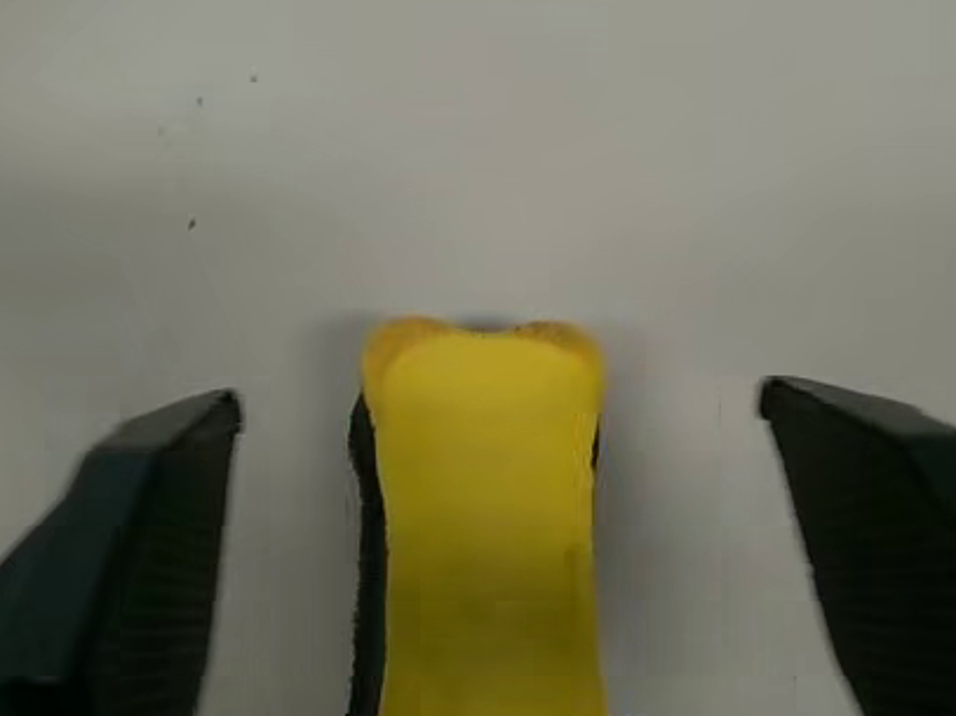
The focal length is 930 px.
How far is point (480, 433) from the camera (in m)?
0.133
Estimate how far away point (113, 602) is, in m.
0.066
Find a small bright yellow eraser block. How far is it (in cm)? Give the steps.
Pixel: (480, 597)
Endpoints: (358, 596), (595, 596)
Size in the image = 595 - 358 = 237 px
Actual size ≈ 3.4 cm
Distance = focal length · actual size / size in the image = 930 · 3.4 / 237 = 13.3 cm
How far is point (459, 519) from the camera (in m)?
0.128
